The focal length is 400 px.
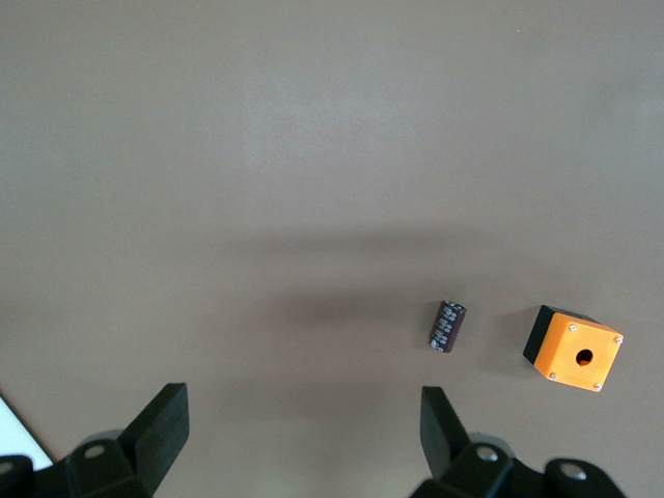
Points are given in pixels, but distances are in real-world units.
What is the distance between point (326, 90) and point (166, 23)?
19.9 centimetres

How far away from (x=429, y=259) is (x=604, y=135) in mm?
260

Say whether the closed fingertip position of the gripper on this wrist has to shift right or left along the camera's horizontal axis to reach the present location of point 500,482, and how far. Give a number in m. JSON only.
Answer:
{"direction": "right", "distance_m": 0.051}

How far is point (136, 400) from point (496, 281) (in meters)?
0.514

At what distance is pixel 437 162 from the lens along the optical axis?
19.31 inches

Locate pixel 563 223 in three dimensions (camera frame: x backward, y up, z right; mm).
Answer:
(-505, 34, 291)

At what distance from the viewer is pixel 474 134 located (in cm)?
48.4

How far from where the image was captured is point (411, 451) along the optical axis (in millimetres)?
569

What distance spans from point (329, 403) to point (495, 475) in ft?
1.590

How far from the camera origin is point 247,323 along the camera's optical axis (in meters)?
0.530

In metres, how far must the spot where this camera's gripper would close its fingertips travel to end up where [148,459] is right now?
0.063

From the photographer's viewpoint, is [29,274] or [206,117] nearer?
[206,117]

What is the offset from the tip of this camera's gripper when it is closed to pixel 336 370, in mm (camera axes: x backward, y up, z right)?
(-380, -103, 14)

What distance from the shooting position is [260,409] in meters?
0.555

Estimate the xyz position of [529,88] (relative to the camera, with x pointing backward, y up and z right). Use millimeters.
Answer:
(-474, 193, 232)

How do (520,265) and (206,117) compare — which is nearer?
(206,117)

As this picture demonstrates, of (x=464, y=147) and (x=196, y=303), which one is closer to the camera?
(x=464, y=147)

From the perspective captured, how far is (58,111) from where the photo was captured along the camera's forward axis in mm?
479

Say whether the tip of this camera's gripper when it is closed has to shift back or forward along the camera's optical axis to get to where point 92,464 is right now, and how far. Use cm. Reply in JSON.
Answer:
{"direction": "back", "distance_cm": 6.2}

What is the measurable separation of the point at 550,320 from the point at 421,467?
0.278 meters

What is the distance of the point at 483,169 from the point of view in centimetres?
49.2

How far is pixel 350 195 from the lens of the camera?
0.498m

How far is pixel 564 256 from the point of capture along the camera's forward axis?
514 millimetres

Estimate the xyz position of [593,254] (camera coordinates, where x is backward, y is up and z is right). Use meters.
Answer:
(-0.513, -0.005, 0.334)

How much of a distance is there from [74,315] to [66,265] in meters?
0.069
